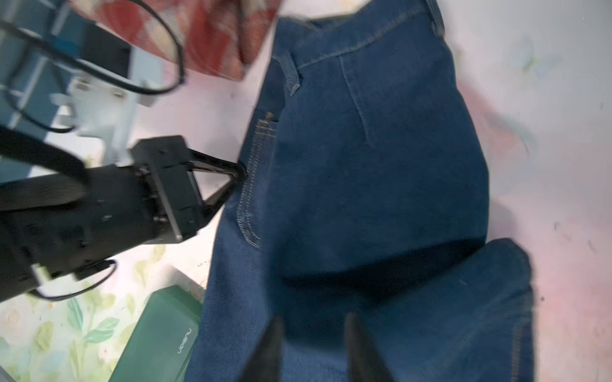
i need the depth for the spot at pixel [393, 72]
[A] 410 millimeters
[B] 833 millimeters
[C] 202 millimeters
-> C
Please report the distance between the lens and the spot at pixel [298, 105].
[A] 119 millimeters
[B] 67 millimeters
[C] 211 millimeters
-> C
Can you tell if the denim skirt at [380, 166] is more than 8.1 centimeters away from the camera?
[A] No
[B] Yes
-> B
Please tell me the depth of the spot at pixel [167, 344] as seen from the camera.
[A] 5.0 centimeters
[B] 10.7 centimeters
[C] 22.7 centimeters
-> C
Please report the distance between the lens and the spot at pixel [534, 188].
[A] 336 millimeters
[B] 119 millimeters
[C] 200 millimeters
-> C
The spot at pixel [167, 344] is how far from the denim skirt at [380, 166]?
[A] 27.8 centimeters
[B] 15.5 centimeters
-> A
